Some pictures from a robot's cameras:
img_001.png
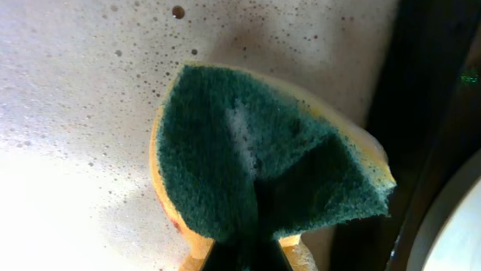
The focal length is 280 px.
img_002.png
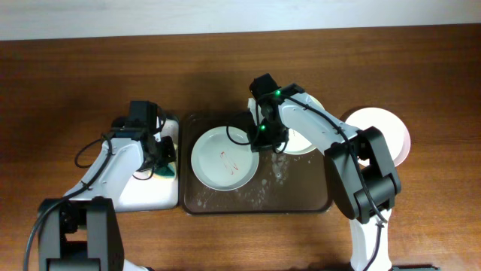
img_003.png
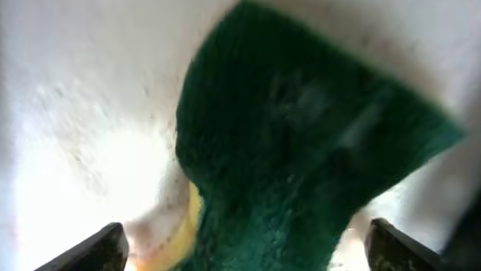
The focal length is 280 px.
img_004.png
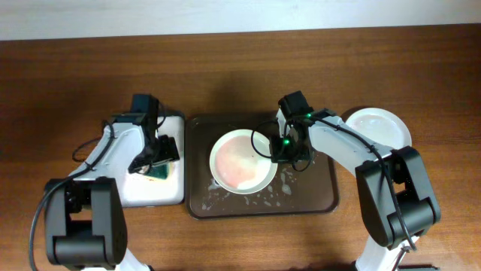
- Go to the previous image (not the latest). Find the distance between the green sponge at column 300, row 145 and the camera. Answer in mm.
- 80 millimeters, roughly.
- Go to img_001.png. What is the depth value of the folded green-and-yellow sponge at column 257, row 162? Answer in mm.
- The camera is 95 millimeters from the folded green-and-yellow sponge at column 257, row 162.
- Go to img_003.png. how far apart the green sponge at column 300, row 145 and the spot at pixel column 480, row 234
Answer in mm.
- 73 millimeters
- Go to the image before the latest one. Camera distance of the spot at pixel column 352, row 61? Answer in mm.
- That's 76 millimeters.
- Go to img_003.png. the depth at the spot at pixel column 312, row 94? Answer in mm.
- Maybe 77 millimeters.
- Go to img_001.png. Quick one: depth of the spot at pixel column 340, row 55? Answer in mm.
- Around 114 millimeters.
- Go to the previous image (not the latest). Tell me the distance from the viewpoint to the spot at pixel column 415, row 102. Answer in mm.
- Estimated at 80 millimeters.
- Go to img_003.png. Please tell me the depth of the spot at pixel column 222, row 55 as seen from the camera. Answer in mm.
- Somewhere near 77 millimeters.
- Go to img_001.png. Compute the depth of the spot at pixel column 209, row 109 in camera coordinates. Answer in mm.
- It's about 94 millimeters away.
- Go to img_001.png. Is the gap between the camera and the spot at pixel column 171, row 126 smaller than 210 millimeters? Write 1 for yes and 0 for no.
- 1
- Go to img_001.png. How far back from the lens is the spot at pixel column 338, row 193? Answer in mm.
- The depth is 91 millimeters.
